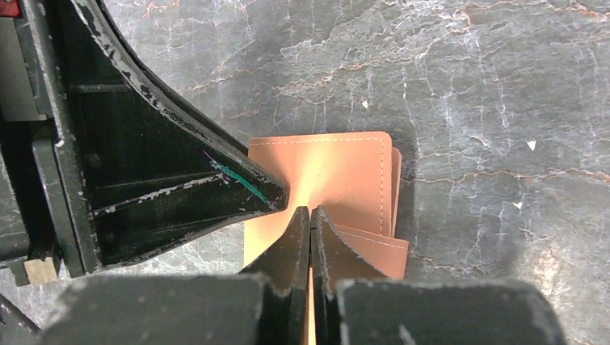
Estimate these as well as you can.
1. Is point (594, 140) out past 80 mm from the camera?
Yes.
2. Assess if point (581, 137) is at a larger distance from the camera than point (372, 37).
No.
3. Not the pixel distance, the real one: how far is point (235, 260) from point (581, 137)?
Just about 173 mm.
4. Please compute the straight-line distance between point (594, 140) and point (372, 37).
They're about 101 mm apart.
